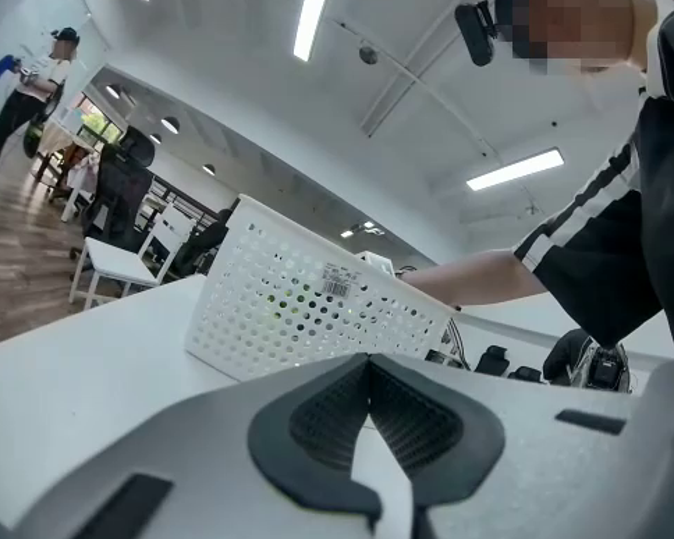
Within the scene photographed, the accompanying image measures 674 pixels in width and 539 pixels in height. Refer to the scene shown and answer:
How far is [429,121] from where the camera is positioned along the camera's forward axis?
7.534 feet

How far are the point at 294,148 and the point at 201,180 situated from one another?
12.713ft

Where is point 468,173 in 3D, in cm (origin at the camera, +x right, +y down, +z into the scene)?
(202.1, -150.3, 267.4)

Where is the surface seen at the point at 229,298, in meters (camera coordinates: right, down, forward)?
(-0.132, 0.036, 0.248)

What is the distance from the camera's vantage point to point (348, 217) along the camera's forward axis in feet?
16.067

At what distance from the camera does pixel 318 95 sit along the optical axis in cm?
285.9

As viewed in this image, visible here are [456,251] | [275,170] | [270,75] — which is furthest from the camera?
[275,170]

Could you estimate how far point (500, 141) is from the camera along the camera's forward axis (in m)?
1.878

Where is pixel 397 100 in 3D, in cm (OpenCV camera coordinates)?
(72.8, -220.5, 217.8)

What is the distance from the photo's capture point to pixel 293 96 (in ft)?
9.138

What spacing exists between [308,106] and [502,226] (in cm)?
387.8

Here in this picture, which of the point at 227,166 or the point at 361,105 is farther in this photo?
the point at 227,166

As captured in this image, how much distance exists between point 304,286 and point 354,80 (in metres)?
3.371

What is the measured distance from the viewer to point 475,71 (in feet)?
4.432

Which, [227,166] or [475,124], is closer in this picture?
[475,124]

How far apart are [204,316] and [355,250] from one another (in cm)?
491.1

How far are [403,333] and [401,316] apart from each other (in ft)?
0.081

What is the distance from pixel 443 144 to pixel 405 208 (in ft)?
3.992

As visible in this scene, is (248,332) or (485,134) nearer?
(248,332)

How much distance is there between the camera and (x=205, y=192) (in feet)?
16.991

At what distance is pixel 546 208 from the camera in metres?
2.105

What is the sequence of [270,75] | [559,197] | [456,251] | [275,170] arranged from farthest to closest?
[275,170]
[456,251]
[270,75]
[559,197]

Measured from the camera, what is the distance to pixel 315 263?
10.05 inches
